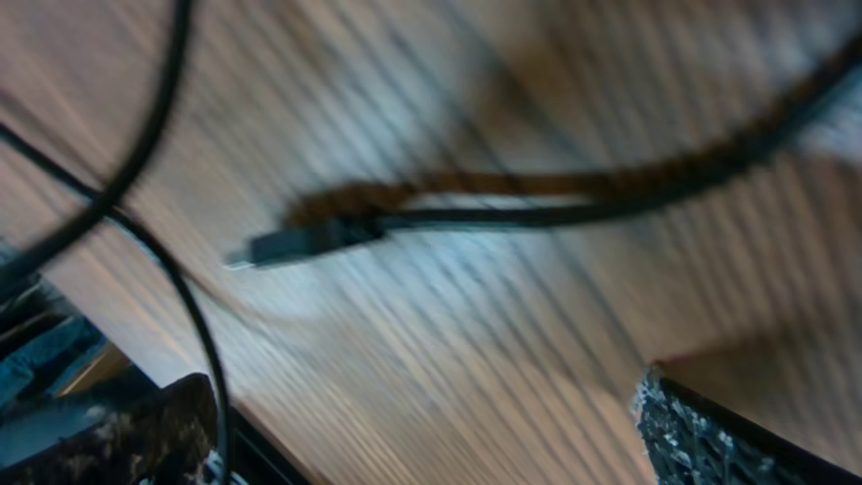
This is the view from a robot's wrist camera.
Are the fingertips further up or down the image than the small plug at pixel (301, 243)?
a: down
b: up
a: down
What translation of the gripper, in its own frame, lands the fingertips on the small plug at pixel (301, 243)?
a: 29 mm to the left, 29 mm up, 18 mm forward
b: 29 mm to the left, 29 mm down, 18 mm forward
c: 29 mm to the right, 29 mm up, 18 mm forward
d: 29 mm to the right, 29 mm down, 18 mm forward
a: 29 mm to the left, 29 mm up, 18 mm forward
